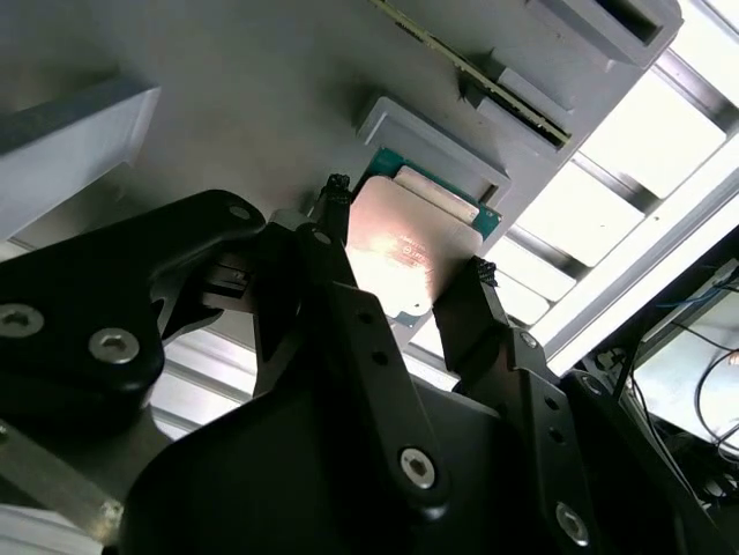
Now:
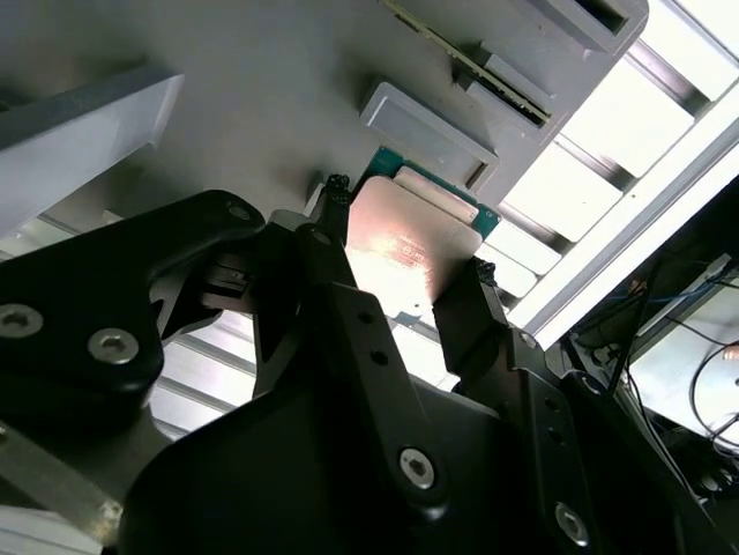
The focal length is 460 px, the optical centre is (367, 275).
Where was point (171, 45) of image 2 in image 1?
[146, 55]
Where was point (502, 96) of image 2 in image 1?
[517, 114]
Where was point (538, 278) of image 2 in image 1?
[551, 304]
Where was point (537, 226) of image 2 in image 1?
[551, 249]
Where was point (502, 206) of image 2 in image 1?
[514, 228]
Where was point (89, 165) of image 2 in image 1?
[47, 195]
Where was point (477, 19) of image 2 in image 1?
[488, 26]
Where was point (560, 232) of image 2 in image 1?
[575, 257]
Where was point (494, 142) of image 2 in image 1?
[505, 162]
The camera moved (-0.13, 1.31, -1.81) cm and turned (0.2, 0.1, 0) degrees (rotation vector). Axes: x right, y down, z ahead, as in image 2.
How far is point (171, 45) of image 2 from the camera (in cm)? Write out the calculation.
Same point in image 1: (146, 55)
Lens distortion: small
Without the rotation = (146, 55) rotated by (-0.2, -0.1, 0) degrees = (145, 57)
Parallax in x = 145 - 171 = -26 px
Pixels from centre = 145 - 367 = -222 px
Depth = (focal length × move right - pixels from centre × move ahead) / parallax = (460 × (-0.13) - (-222) × (-1.81)) / (-26) = (-59.8 - 401.82) / (-26) = -461.62 / (-26) = 17.8 cm
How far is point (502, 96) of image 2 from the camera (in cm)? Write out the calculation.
Same point in image 1: (517, 114)
Lens distortion: small
Without the rotation = (517, 114) rotated by (-0.2, -0.1, 0) degrees = (516, 116)
Parallax in y = 116 - 96 = 20 px
Pixels from centre = 116 - 275 = -159 px
Depth = (focal length × move down - pixels from centre × move ahead) / parallax = (460 × 1.31 - (-159) × (-1.81)) / 20 = (602.6 - 287.79) / 20 = 314.81 / 20 = 15.7 cm
